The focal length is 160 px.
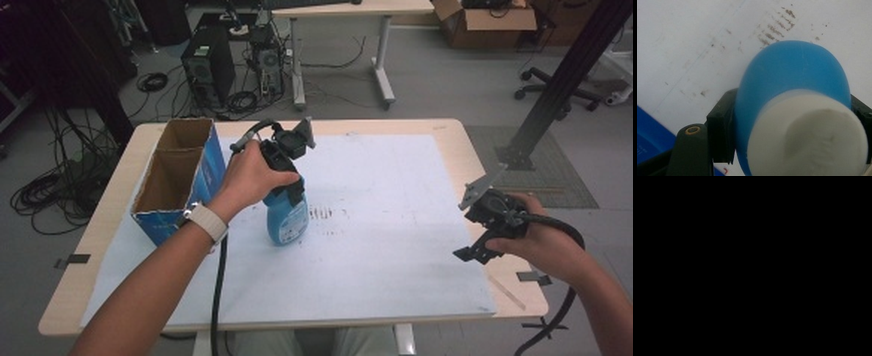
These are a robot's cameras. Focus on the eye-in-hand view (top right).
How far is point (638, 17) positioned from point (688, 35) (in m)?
0.075

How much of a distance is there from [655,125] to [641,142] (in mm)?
41

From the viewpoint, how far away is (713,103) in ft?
0.849

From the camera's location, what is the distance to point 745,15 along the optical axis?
236mm

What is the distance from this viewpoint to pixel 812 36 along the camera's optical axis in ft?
0.761

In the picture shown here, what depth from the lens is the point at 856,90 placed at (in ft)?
0.780

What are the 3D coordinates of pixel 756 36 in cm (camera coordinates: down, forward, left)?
(-7.7, 23.9, -0.3)

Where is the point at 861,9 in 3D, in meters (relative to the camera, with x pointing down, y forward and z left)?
(-0.117, 0.221, -0.159)

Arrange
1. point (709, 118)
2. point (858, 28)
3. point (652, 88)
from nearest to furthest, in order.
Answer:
point (709, 118), point (858, 28), point (652, 88)

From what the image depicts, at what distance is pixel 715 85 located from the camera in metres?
0.254

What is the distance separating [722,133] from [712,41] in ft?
0.649

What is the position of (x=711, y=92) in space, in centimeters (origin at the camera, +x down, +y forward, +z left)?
(0.8, 25.7, 6.6)

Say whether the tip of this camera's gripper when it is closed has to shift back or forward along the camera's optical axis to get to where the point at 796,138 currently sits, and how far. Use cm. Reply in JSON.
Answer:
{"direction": "back", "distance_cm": 5.8}

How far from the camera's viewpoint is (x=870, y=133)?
7.1 cm

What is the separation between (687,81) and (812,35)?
204 mm

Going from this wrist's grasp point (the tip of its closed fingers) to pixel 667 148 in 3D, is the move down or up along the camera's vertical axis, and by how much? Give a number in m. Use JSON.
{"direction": "down", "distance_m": 0.080}

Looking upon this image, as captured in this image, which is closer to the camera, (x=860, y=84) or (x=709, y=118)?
(x=709, y=118)

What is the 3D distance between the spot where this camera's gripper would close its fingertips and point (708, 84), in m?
0.170

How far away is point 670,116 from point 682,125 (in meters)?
0.021

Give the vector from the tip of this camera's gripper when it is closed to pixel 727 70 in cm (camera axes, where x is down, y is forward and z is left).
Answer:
(-3.4, 13.7, 6.1)

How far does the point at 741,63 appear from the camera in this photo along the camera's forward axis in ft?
0.807

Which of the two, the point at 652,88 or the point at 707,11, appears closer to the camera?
the point at 707,11

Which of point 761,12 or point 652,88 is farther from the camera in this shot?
point 652,88

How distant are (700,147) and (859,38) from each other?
26.2 cm

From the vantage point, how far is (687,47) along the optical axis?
0.819 ft

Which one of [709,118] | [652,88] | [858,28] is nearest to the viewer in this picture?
[709,118]

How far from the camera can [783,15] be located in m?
0.231
